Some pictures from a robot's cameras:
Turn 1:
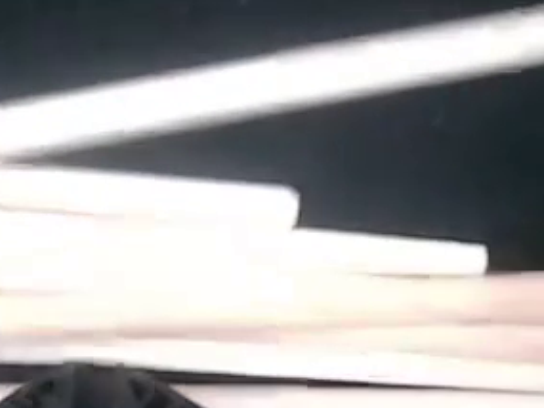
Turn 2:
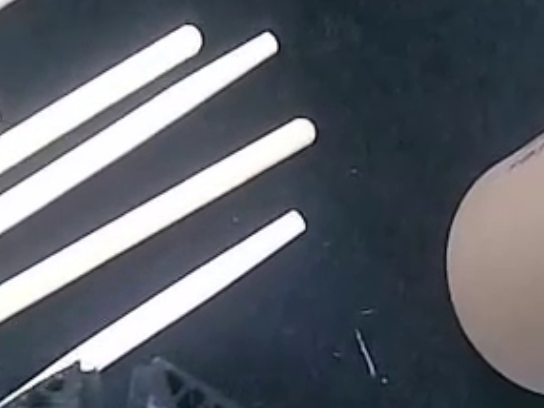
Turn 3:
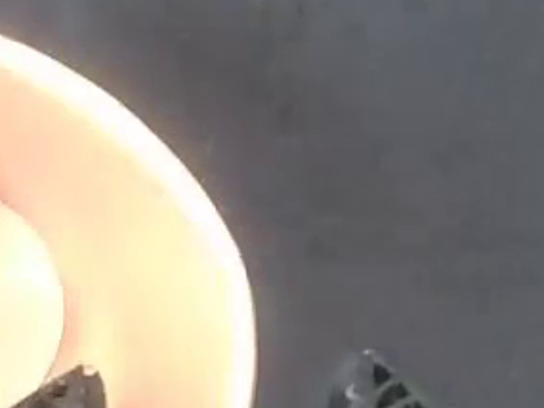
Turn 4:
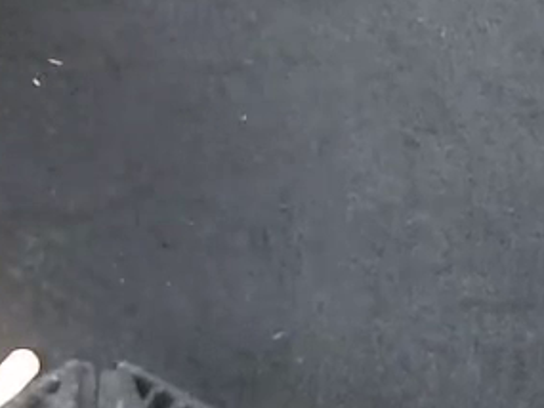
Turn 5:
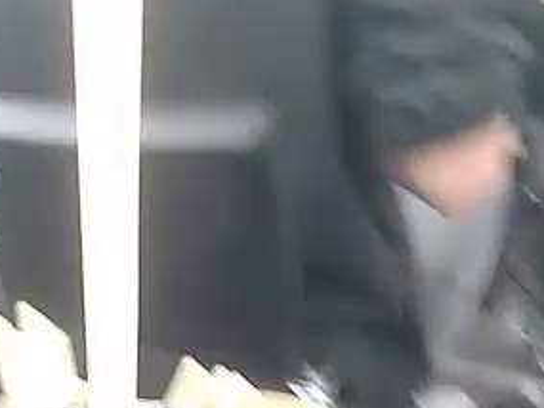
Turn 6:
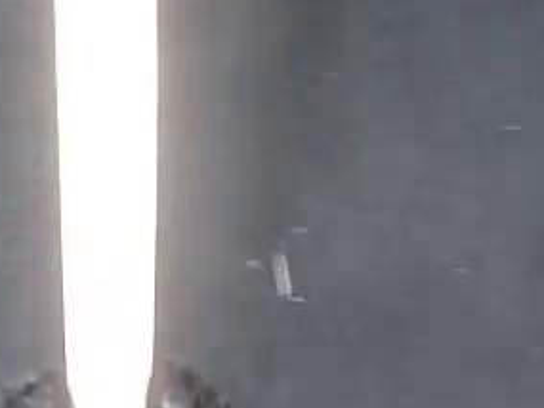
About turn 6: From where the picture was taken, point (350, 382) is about 175 millimetres away.
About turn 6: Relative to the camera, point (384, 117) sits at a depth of 165 millimetres.
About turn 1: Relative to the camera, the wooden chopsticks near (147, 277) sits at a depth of 120 millimetres.
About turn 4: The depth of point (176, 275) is 163 millimetres.
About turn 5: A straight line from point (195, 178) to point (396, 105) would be 134 millimetres long.
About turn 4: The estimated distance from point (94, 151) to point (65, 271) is 25 millimetres.
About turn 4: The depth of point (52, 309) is 154 millimetres.
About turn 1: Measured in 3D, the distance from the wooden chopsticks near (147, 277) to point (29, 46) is 35 millimetres.
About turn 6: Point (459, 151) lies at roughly 171 millimetres from the camera.
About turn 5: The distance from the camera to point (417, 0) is 530 millimetres.
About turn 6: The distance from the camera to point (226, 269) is 163 millimetres.
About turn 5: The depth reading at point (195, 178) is 544 millimetres.
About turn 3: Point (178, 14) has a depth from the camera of 209 millimetres.
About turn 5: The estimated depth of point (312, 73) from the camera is 557 millimetres.
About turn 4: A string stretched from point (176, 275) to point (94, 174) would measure 25 millimetres.
